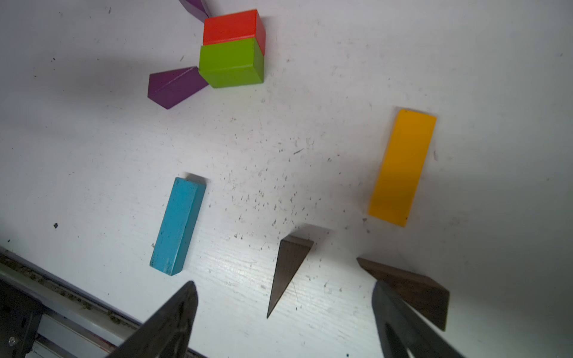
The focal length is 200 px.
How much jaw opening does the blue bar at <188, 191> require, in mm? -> ~33 mm
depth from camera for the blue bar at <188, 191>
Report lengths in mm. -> ~208 mm
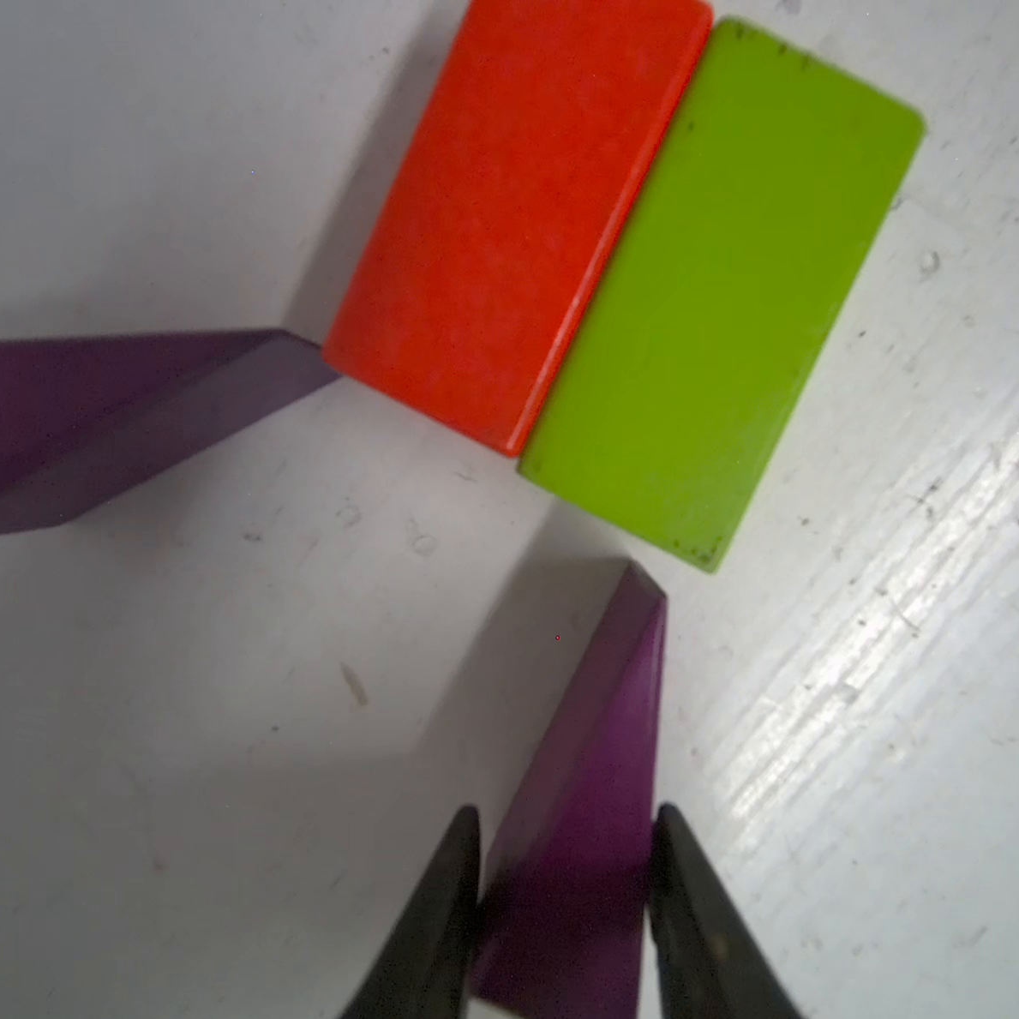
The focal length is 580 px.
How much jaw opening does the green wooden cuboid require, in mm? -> ~29 mm
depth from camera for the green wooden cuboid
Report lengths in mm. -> ~73 mm
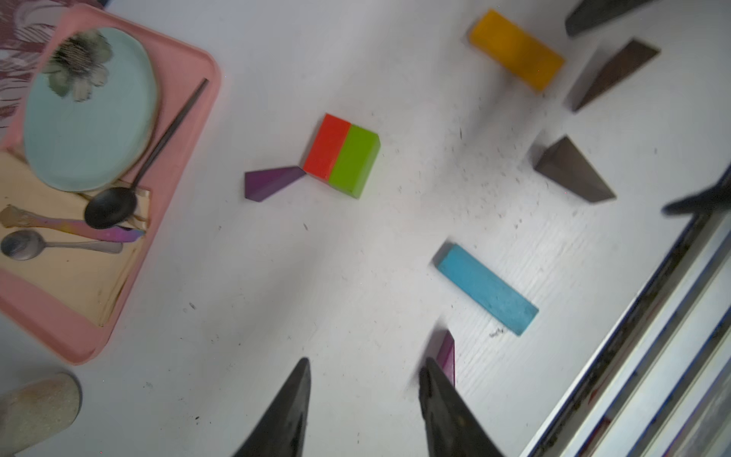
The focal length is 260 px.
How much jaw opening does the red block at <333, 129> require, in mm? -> ~28 mm
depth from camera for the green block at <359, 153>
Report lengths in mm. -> ~251 mm
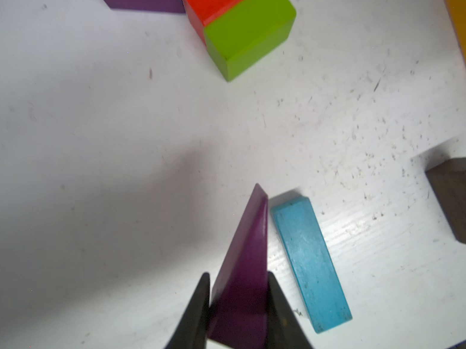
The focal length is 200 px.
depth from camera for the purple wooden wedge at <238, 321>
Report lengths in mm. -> ~78 mm
